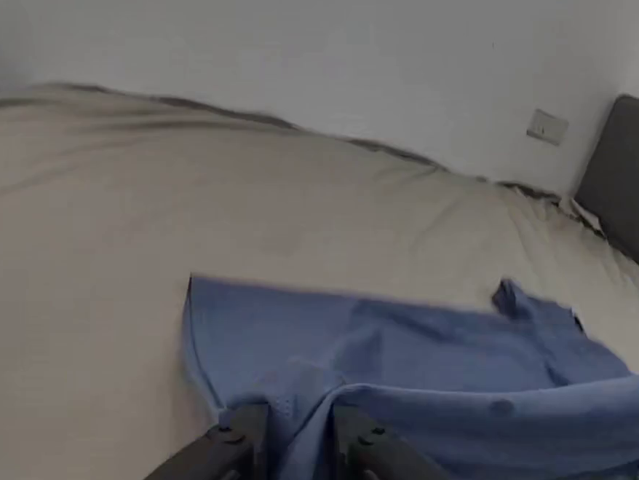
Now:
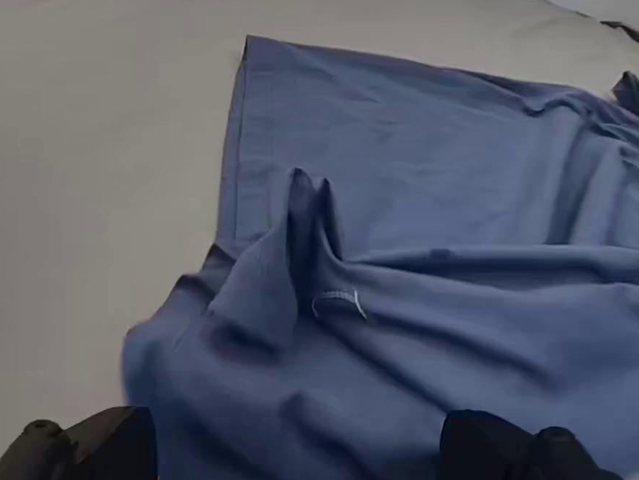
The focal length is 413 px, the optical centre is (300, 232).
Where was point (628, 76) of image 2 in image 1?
[504, 283]
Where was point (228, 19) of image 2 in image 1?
[170, 260]
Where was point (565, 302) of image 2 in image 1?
out of view
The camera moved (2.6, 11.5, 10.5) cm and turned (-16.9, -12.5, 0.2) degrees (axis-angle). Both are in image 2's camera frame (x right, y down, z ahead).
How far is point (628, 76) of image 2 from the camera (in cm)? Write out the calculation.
Same point in image 1: (504, 283)
Lens distortion: too large to triangulate
Depth by eye ≈ 39.3 cm
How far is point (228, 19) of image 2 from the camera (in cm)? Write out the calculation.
Same point in image 1: (170, 260)
Lens distortion: too large to triangulate
Depth by eye ≈ 40.3 cm
